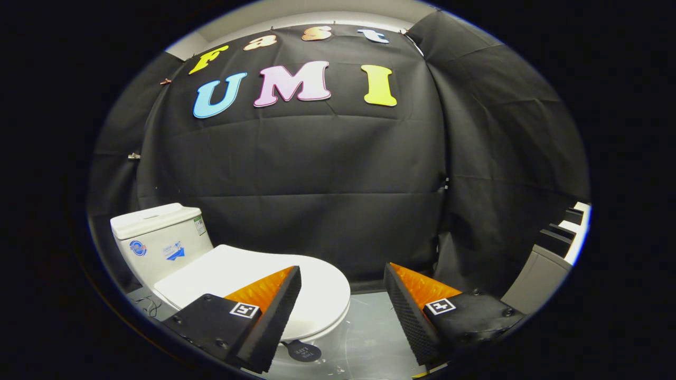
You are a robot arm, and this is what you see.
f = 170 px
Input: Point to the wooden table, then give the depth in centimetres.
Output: The camera can't see the wooden table from here.
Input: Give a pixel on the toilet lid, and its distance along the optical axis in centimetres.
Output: (249, 274), 32.9 centimeters
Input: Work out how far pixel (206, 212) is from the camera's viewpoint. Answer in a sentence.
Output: Pixel (206, 212) has a depth from the camera of 62.0 centimeters.
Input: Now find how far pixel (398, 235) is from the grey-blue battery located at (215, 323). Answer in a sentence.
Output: I can't see the grey-blue battery here.
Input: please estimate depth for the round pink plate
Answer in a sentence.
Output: I can't see the round pink plate here.
